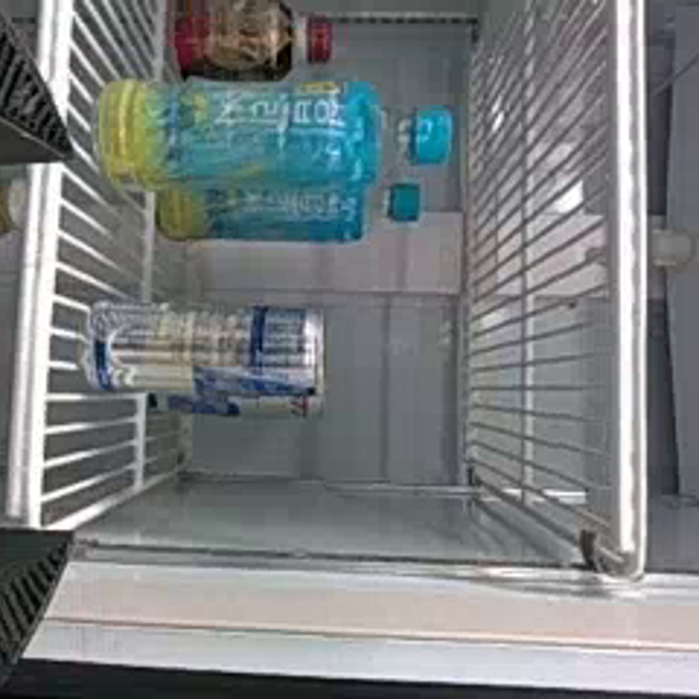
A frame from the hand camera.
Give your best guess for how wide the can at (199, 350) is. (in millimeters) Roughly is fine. Around 49 mm across.
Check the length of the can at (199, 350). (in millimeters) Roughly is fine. Around 131 mm, longest side.
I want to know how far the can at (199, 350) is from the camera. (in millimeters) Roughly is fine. 349 mm.
